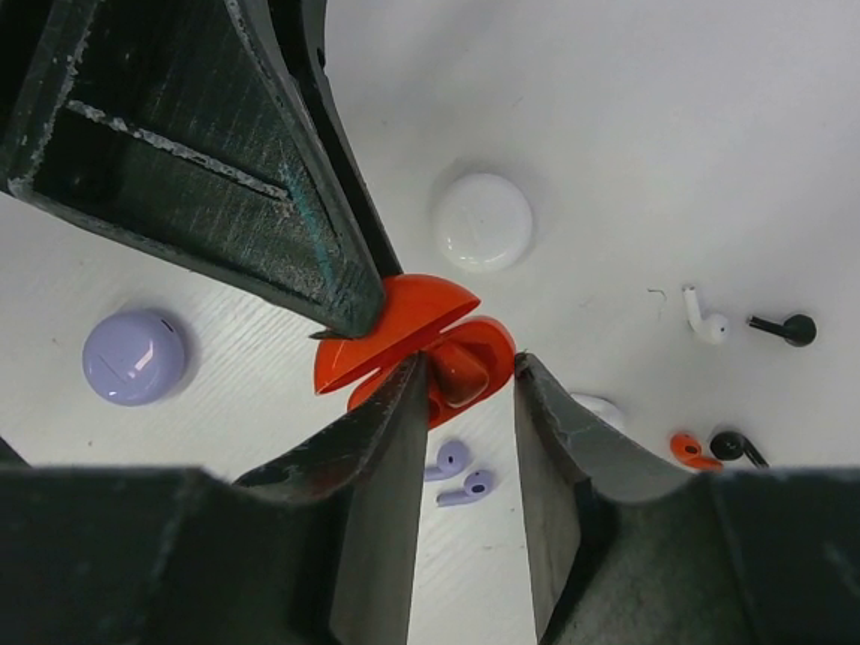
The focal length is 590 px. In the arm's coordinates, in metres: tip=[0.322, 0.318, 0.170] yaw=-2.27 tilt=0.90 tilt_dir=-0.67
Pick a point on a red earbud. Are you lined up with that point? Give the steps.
Red earbud: at (459, 374)
Going straight down, the gripper lands at: (471, 363)
Gap right in the image ≈ -0.003 m
Gap up in the image ≈ -0.003 m
Image right, in the arm's axes = (cos(yaw), sin(yaw)) = (cos(-2.27), sin(-2.27)) = (-0.644, -0.765)
Image up, in the arm's axes = (-sin(yaw), cos(yaw)) = (0.765, -0.644)
Move = gap right × image right + gap up × image up = -0.003 × (-0.644, -0.765) + (-0.003) × (0.765, -0.644) = (0.000, 0.004) m
Goal = tip + move = (0.322, 0.318) + (0.000, 0.004) = (0.322, 0.322) m
Distance to move = √(0.000² + 0.004²) = 0.004 m
Lined up (within 0.02 m)? 0.004 < 0.02, so yes
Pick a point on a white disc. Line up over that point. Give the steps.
White disc: at (482, 223)
Going straight down, the gripper lands at: (471, 363)
Gap right in the image ≈ 0.001 m
Gap up in the image ≈ 0.055 m
Image right, in the arm's axes = (cos(yaw), sin(yaw)) = (cos(-2.27), sin(-2.27)) = (-0.644, -0.765)
Image up, in the arm's axes = (-sin(yaw), cos(yaw)) = (0.765, -0.644)
Move = gap right × image right + gap up × image up = 0.001 × (-0.644, -0.765) + 0.055 × (0.765, -0.644) = (0.041, -0.036) m
Goal = tip + move = (0.322, 0.318) + (0.041, -0.036) = (0.363, 0.282) m
Distance to move = √(0.041² + (-0.036)²) = 0.055 m
Lined up to begin with (within 0.02 m)? 0.055 ≥ 0.02, so no
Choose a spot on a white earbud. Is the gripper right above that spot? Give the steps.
White earbud: at (702, 325)
Going straight down, the gripper lands at: (471, 363)
Gap right in the image ≈ 0.113 m
Gap up in the image ≈ 0.006 m
Image right, in the arm's axes = (cos(yaw), sin(yaw)) = (cos(-2.27), sin(-2.27)) = (-0.644, -0.765)
Image up, in the arm's axes = (-sin(yaw), cos(yaw)) = (0.765, -0.644)
Move = gap right × image right + gap up × image up = 0.113 × (-0.644, -0.765) + 0.006 × (0.765, -0.644) = (-0.068, -0.090) m
Goal = tip + move = (0.322, 0.318) + (-0.068, -0.090) = (0.254, 0.228) m
Distance to move = √((-0.068)² + (-0.090)²) = 0.113 m
Lined up (within 0.02 m)? 0.113 ≥ 0.02, so no
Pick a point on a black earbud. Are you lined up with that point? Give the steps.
Black earbud: at (785, 329)
Going straight down, the gripper lands at: (471, 363)
Gap right in the image ≈ 0.154 m
Gap up in the image ≈ 0.004 m
Image right, in the arm's axes = (cos(yaw), sin(yaw)) = (cos(-2.27), sin(-2.27)) = (-0.644, -0.765)
Image up, in the arm's axes = (-sin(yaw), cos(yaw)) = (0.765, -0.644)
Move = gap right × image right + gap up × image up = 0.154 × (-0.644, -0.765) + 0.004 × (0.765, -0.644) = (-0.096, -0.120) m
Goal = tip + move = (0.322, 0.318) + (-0.096, -0.120) = (0.226, 0.198) m
Distance to move = √((-0.096)² + (-0.120)²) = 0.154 m
Lined up (within 0.02 m)? 0.154 ≥ 0.02, so no
